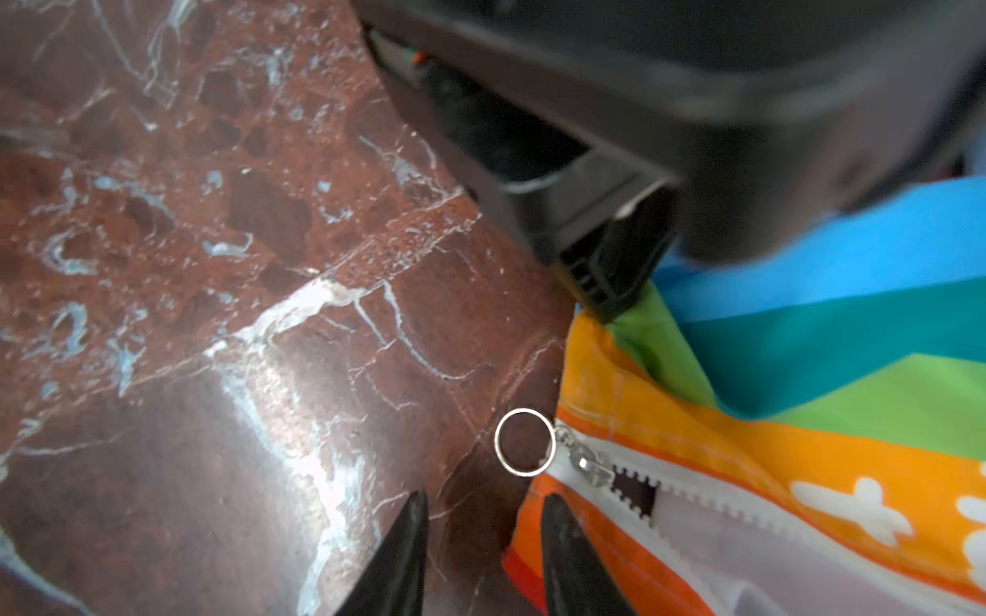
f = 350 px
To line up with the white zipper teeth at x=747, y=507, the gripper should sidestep right.
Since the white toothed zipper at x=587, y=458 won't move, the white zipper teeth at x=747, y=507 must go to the left in the image to meet it.
